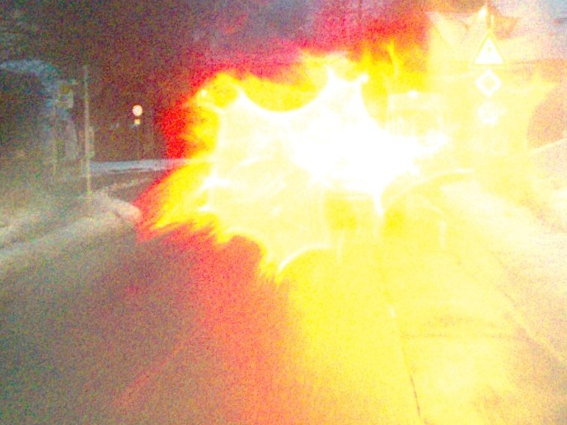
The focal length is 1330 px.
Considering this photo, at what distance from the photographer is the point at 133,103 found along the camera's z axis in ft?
195

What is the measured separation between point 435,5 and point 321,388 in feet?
63.2

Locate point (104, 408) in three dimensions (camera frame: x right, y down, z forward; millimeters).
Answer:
(-1005, 1049, 7680)

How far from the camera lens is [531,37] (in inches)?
1038

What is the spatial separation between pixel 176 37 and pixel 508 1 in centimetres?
3738

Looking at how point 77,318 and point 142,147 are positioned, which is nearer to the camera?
point 77,318

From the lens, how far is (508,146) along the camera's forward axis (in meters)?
26.6

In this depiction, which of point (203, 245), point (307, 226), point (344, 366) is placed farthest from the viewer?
point (307, 226)

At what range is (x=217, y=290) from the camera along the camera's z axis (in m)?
13.3

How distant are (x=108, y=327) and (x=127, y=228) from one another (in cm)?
1344

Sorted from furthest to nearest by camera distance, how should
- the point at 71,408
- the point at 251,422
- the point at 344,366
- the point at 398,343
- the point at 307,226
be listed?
the point at 307,226
the point at 398,343
the point at 344,366
the point at 71,408
the point at 251,422

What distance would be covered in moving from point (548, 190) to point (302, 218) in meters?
6.79

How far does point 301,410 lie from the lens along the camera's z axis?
743 centimetres

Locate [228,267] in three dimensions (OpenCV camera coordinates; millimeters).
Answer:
(-628, 599, 15571)

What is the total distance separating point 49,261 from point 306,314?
23.4 feet

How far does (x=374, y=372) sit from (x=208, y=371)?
106 cm

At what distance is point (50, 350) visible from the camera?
999 cm

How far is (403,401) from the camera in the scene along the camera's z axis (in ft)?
25.0

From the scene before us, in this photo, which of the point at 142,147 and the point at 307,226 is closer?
the point at 307,226

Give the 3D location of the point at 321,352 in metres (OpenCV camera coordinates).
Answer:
(0.27, 0.91, 9.18)

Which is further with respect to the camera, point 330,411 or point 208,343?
point 208,343

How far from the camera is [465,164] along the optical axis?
2673cm

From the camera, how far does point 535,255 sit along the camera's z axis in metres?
15.6
